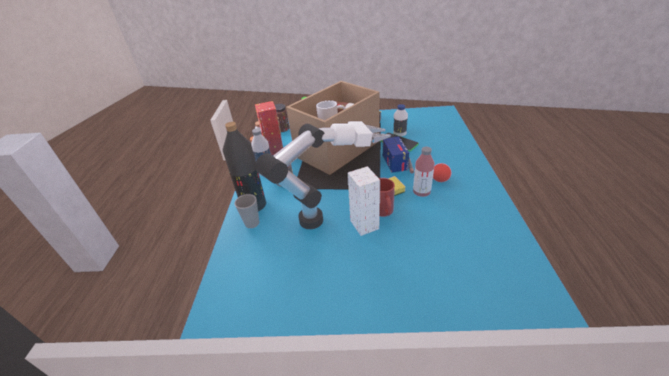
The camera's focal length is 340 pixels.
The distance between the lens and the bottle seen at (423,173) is 1087 mm.
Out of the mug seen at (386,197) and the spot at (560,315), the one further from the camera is the mug seen at (386,197).
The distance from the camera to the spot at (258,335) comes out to 803 mm.
